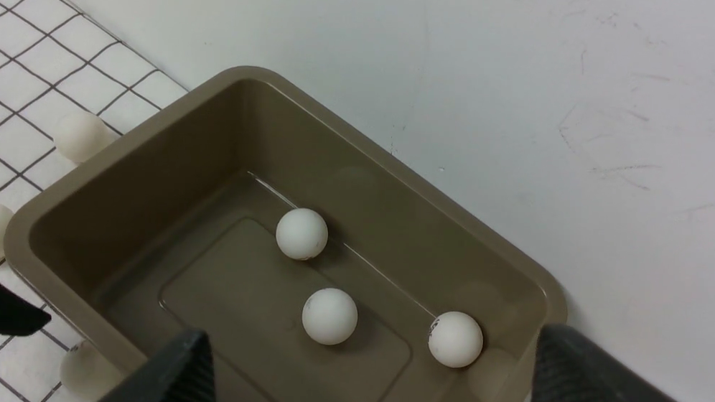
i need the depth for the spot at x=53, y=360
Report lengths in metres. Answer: ~0.434 metres
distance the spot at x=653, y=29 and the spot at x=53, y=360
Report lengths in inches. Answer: ~16.1 inches
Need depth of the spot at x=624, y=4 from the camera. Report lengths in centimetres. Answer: ~31.5 centimetres
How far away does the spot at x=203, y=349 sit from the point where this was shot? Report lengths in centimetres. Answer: ~10.8 centimetres
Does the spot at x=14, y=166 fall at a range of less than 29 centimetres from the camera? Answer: no
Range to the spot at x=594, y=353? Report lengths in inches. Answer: ~4.1 inches
